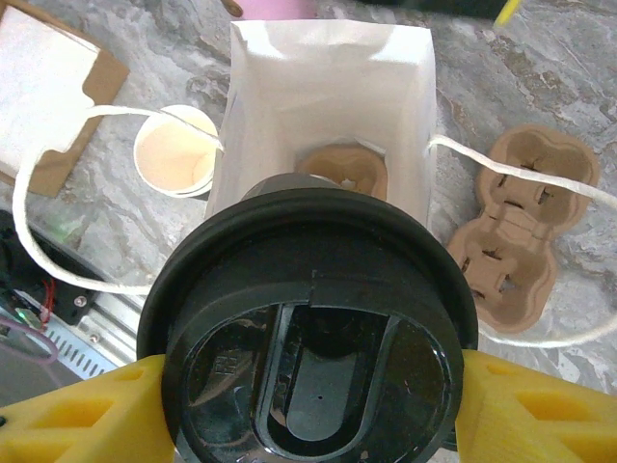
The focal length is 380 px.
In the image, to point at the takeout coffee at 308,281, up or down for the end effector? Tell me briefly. Camera frame says up.
